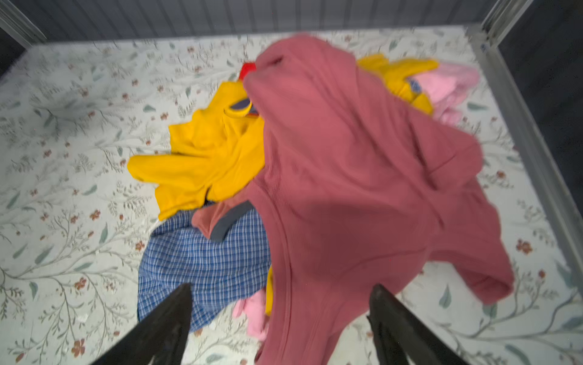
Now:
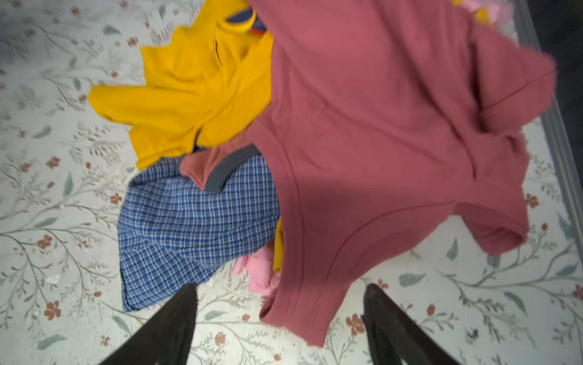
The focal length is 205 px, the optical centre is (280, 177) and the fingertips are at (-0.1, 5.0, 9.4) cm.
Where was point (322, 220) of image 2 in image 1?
[307, 266]
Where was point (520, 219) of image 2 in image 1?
[502, 266]
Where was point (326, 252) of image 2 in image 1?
[312, 297]
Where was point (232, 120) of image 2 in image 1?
[235, 180]
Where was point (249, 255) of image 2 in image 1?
[246, 298]
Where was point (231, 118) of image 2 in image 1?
[234, 178]
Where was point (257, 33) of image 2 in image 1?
[253, 115]
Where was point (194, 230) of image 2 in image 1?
[199, 275]
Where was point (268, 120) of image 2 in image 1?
[262, 181]
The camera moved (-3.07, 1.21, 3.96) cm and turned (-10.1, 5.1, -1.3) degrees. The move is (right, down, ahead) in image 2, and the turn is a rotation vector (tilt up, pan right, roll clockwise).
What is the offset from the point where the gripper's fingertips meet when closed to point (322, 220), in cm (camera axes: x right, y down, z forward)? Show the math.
In image 1: (307, 266)
Lens distortion: small
Corrected for the turn = (307, 266) rotated by (10.1, -5.1, 1.3) degrees = (286, 226)
Parallax in x = 286 - 322 = -36 px
Pixels from centre = 286 - 280 = 6 px
Depth = (focal length * move right - pixels from centre * move ahead) / parallax = (205 * (-3.07) - 6 * 3.96) / (-36) = (-629.35 - 23.76) / (-36) = -653.11 / (-36) = 18.1 cm
Right of the camera ≈ 3.7 cm
Down from the camera ≈ 3.6 cm
From the fingertips = (right, down, depth) - fingertips = (3.7, 3.6, 18.1) - (-0.1, 5.0, 9.4) = (3.8, -1.4, 8.7) cm
Would closing now pinch that exact spot? no
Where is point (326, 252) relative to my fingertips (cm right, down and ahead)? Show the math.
In image 1: (312, 297)
Lens distortion: small
Corrected for the turn = (312, 297) rotated by (10.1, -5.1, 1.3) degrees = (290, 252)
Parallax in x = 290 - 326 = -36 px
Pixels from centre = 290 - 280 = 10 px
Depth = (focal length * move right - pixels from centre * move ahead) / parallax = (205 * (-3.07) - 10 * 3.96) / (-36) = (-629.35 - 39.6) / (-36) = -668.95 / (-36) = 18.6 cm
Right of the camera ≈ 4.2 cm
Down from the camera ≈ 6.4 cm
From the fingertips = (right, down, depth) - fingertips = (4.2, 6.4, 18.6) - (-0.1, 5.0, 9.4) = (4.3, 1.4, 9.2) cm
Would closing now pinch that exact spot? no
